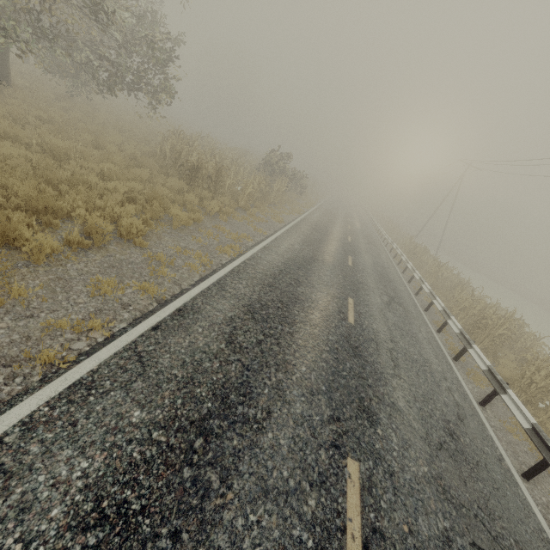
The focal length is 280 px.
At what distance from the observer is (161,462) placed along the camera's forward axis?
9.21 feet

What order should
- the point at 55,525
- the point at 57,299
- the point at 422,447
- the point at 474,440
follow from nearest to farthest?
the point at 55,525 → the point at 57,299 → the point at 422,447 → the point at 474,440

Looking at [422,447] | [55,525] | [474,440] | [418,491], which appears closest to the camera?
[55,525]

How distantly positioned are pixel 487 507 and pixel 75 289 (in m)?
7.40

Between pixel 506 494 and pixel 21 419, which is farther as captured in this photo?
pixel 506 494

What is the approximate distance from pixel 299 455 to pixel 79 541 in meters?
2.30

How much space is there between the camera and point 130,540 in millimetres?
2244

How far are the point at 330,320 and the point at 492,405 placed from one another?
5.38 metres

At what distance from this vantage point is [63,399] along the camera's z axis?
2971 mm

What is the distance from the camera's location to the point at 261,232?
11906 mm

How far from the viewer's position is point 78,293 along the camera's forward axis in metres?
4.56

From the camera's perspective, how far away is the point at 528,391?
845 centimetres

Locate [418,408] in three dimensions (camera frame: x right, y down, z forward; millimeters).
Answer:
(2912, 2703, 5562)

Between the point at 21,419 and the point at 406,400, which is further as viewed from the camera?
the point at 406,400

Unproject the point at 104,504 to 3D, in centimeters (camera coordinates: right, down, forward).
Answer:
(-147, 198, 237)

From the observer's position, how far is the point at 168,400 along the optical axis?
11.2ft

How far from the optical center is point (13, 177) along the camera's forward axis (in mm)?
6121

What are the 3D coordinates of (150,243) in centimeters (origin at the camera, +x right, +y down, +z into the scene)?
(-317, -80, 702)

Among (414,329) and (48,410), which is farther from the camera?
(414,329)

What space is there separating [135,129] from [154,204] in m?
13.6

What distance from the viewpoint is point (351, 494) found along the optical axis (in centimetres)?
336
